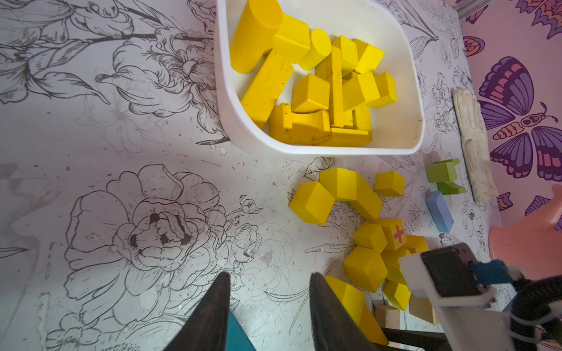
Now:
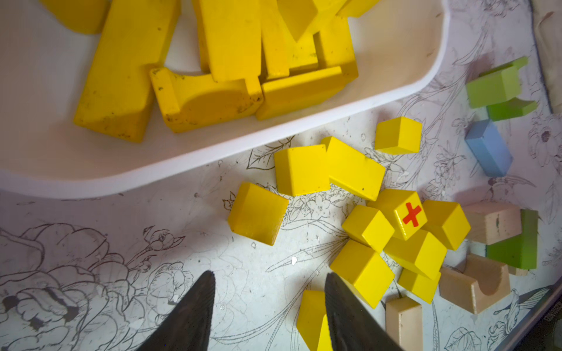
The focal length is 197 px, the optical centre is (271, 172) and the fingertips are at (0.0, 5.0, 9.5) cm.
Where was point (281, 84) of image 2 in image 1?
[339, 130]
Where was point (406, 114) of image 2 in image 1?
[395, 171]
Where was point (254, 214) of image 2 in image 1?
[316, 202]
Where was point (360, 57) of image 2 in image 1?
[374, 130]
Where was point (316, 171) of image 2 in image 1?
[350, 186]
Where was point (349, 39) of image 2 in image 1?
[369, 119]
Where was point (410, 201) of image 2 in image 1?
[398, 224]
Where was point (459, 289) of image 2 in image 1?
[424, 307]
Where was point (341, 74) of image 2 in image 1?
[367, 135]
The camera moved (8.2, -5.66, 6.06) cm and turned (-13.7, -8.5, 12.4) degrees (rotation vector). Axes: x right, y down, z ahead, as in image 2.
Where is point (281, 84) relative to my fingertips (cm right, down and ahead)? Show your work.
In image 1: (339, 130)
Lens distortion: small
Corrected for the turn = (339, 130) rotated by (13.7, 8.5, -12.4) degrees = (364, 52)
Shift in x = 364 - 281 = 83 px
Pixels from centre = 364 - 271 = 93 px
Depth = (focal length · move right - pixels from centre · move ahead) / shift = (197 · 8.2 - 93 · 6.06) / 83 = (1615.4 - 563.58) / 83 = 1051.82 / 83 = 12.7 cm
Right of the camera ≈ 0.6 cm
Down from the camera ≈ -5.3 cm
Offset = (right, down, depth) - fingertips = (0.6, -5.3, 12.7) - (0.0, 5.0, 9.5) = (0.6, -10.3, 3.2) cm
If I closed now, would that point be between the fingertips? no
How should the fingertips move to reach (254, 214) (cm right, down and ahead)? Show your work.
In image 1: (316, 202)
Lens distortion: small
Corrected for the turn = (316, 202) rotated by (13.7, 8.5, -12.4) degrees = (348, 141)
Shift in x = 348 - 254 = 94 px
Pixels from centre = 348 - 271 = 77 px
Depth = (focal length · move right - pixels from centre · move ahead) / shift = (197 · 8.2 - 77 · 6.06) / 94 = (1615.4 - 466.62) / 94 = 1148.78 / 94 = 12.2 cm
Right of the camera = (x - centre x) · depth / focal length = (254 - 271) · 12.2 / 197 = -1.1 cm
Down from the camera = (y - centre y) · depth / focal length = (214 - 172) · 12.2 / 197 = 2.6 cm
Offset = (right, down, depth) - fingertips = (-1.1, 2.6, 12.2) - (0.0, 5.0, 9.5) = (-1.1, -2.4, 2.7) cm
If I closed now, would that point be between the fingertips? no
